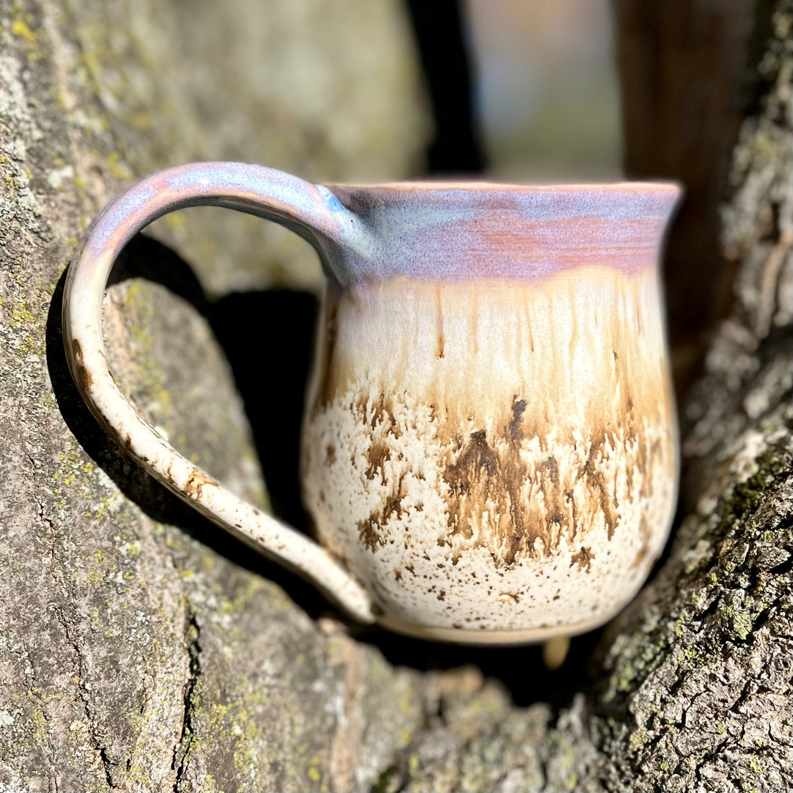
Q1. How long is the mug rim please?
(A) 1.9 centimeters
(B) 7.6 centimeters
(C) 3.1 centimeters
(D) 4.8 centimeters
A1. (B)

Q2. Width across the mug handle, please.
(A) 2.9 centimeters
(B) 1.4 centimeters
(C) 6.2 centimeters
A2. (C)

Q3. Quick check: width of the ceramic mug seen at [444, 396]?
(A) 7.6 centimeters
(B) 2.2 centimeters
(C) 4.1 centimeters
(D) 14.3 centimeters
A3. (D)

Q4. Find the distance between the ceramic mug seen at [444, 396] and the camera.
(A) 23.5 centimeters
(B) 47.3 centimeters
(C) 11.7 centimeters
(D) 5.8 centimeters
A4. (A)

